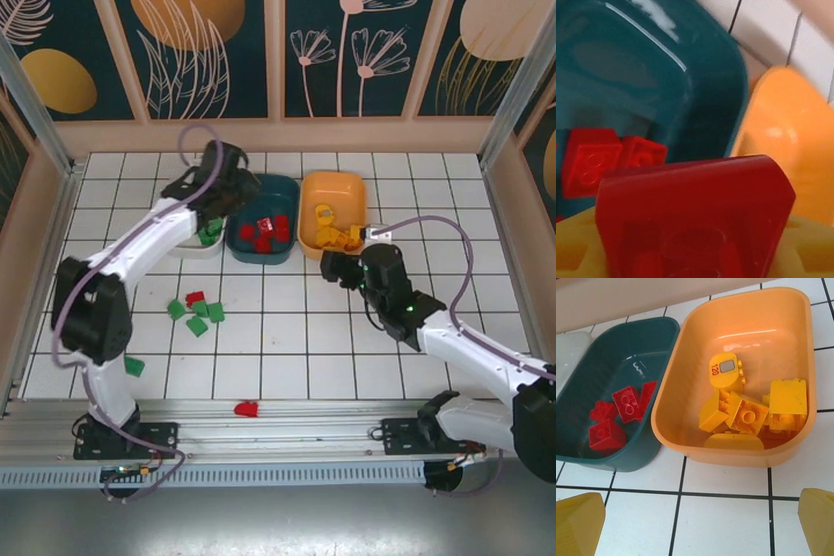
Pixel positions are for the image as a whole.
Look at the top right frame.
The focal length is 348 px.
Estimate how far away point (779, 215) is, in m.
0.062
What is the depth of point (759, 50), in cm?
39.8
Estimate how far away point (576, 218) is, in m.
0.081
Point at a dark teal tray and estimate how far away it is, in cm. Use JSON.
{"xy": [608, 61], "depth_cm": 28.0}
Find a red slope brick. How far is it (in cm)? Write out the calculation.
Location: (695, 204)
Opposite edges: (598, 230), (782, 230)
Apparent size = 782 − 598 = 184 px
Actual size ≈ 3.3 cm
Distance from the camera = focal length × actual size ÷ apparent size = 348 × 3.3 ÷ 184 = 6.2 cm
